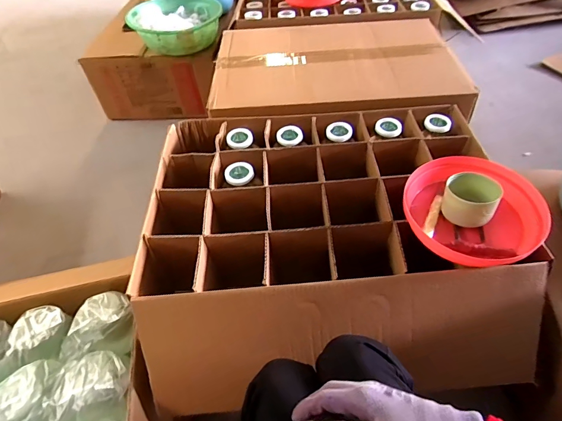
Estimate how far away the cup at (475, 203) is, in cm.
66.8
